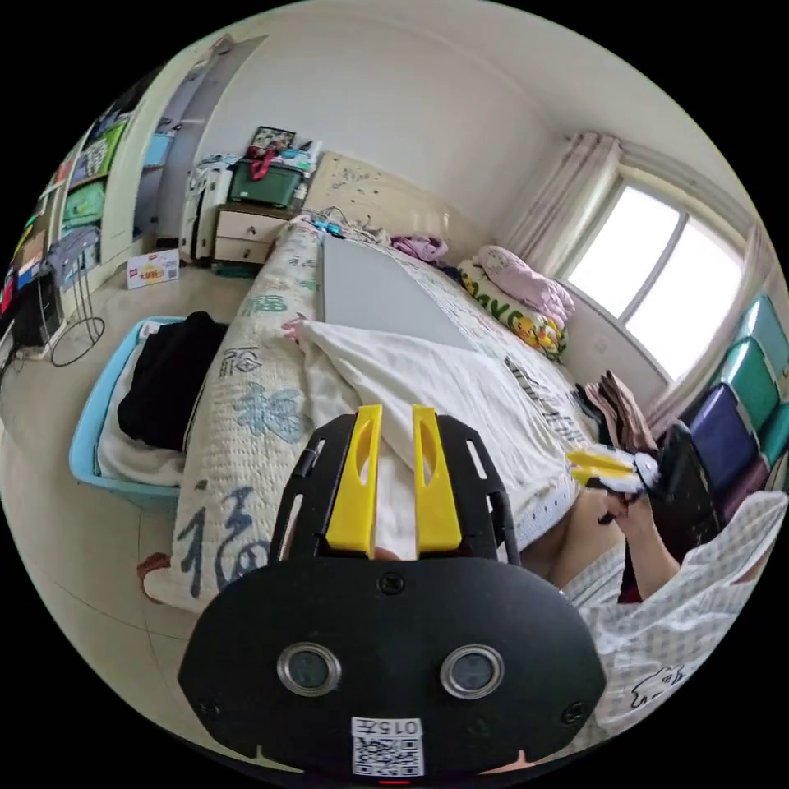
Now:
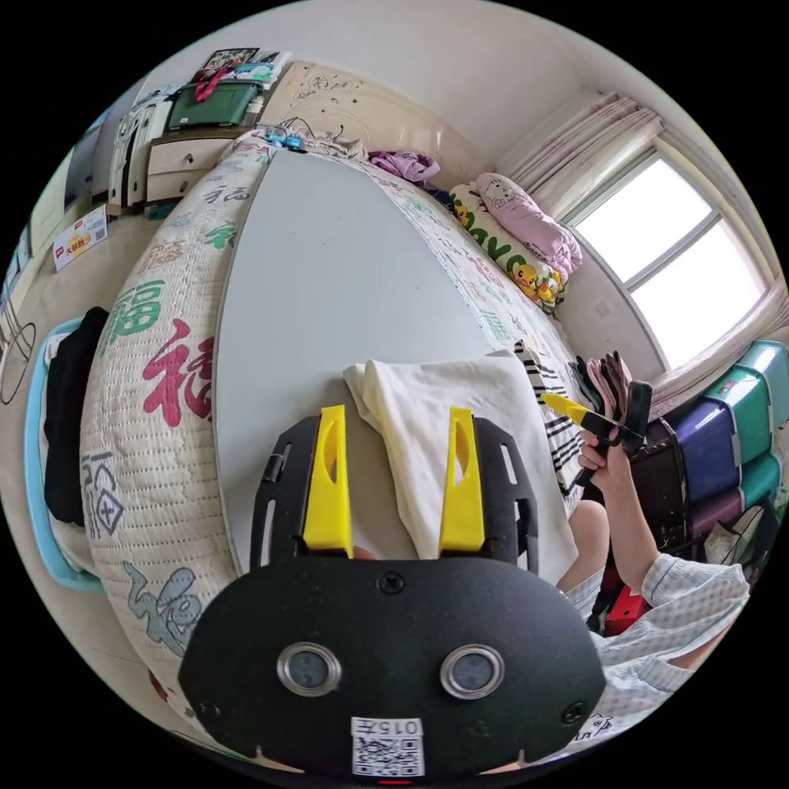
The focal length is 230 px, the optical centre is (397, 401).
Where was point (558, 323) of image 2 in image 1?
[563, 367]
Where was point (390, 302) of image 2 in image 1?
[411, 326]
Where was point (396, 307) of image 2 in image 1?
[415, 329]
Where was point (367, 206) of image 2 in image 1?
[394, 279]
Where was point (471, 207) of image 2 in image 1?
[475, 278]
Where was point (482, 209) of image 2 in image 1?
[485, 278]
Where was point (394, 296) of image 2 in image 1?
[413, 324]
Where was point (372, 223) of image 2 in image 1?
[398, 289]
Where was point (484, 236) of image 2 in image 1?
[487, 300]
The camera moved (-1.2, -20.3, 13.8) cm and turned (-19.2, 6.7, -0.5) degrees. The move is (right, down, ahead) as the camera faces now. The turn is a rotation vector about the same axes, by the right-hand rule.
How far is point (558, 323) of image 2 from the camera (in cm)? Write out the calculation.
Match in image 1: (563, 367)
Lens distortion: too large to triangulate
Depth ≈ 127.2 cm
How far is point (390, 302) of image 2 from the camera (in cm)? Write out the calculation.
Match in image 1: (411, 326)
Lens distortion: small
With the camera's turn undone = (411, 326) rotated by (19.2, -6.7, 0.5) degrees = (385, 226)
Shift in y = 226 − 302 = -76 px
Pixels from centre = 226 − 401 = -175 px
Depth = (focal length × move down − pixels from centre × move ahead) / shift = (230 × (-20.3) − (-175) × 13.8) / (-76) = (-4669 − (-2415)) / (-76) = -2254 / (-76) = 29.7 cm
